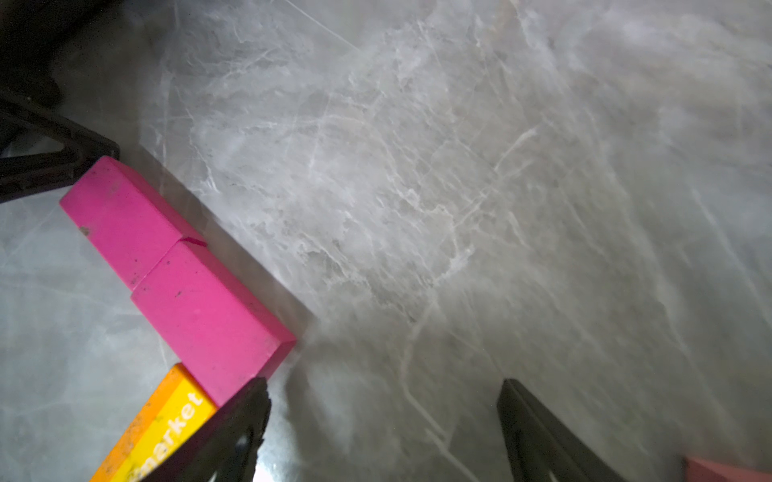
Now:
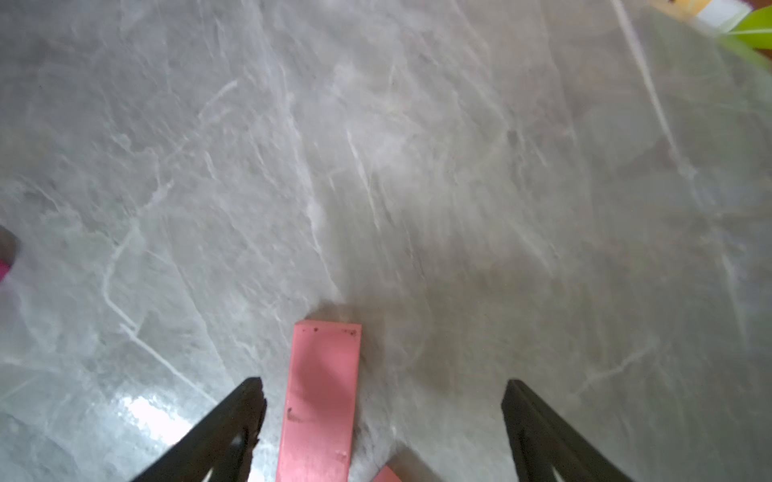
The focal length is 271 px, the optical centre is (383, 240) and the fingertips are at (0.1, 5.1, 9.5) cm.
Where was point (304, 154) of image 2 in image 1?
[637, 218]
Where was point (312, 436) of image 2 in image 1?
out of view
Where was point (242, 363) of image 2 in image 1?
out of view
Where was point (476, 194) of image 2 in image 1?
out of view
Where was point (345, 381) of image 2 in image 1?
out of view
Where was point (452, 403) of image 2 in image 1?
out of view
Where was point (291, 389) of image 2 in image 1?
out of view
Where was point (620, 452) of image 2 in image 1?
out of view
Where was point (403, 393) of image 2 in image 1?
out of view
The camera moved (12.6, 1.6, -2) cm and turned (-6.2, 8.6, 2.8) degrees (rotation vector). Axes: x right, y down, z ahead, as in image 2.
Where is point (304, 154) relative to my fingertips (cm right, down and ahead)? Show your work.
Same point in image 1: (637, 218)
Lens distortion: small
Corrected for the turn = (637, 218) rotated by (6.2, -8.6, -2.8) degrees = (571, 182)
Disparity in x = 571 - 304 = 267 px
Pixels from centre = 571 - 383 = 188 px
Depth = (focal length · move right - pixels from centre · move ahead) / disparity = (271 · 12.6 - 188 · (-2)) / 267 = (3414.6 - (-376)) / 267 = 3790.6 / 267 = 14.2 cm
Right of the camera ≈ -4.1 cm
Down from the camera ≈ -4.2 cm
Offset = (right, down, depth) - fingertips = (-4.1, -4.2, 14.2) - (0.1, 5.1, 9.5) = (-4.2, -9.3, 4.7) cm
Is that point where the fingertips would close? no
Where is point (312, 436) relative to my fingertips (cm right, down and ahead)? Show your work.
Same point in image 1: out of view, so can't triangulate
Depth by eye ≈ 10.9 cm
Right of the camera ≈ -2.8 cm
Down from the camera ≈ 7.4 cm
Offset = (right, down, depth) - fingertips = (-2.8, 7.4, 10.9) - (0.1, 5.1, 9.5) = (-2.9, 2.3, 1.4) cm
Is that point where the fingertips would close? no
